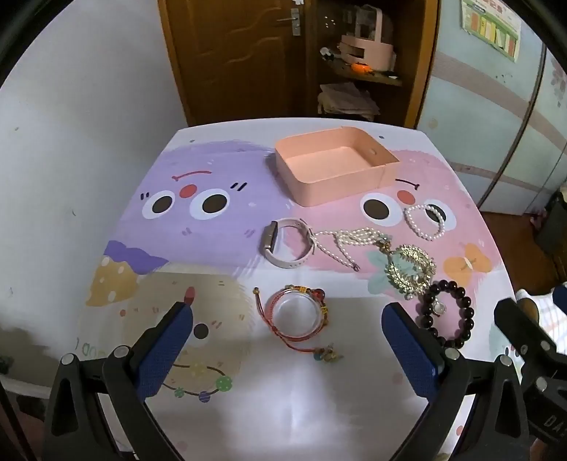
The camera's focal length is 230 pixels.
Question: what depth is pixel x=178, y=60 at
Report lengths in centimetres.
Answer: The z-distance from the camera to pixel x=178, y=60 is 102.5 centimetres.

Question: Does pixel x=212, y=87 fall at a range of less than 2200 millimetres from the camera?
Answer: yes

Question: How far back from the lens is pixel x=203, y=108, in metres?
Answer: The range from the camera to pixel x=203, y=108 is 1.354 metres.

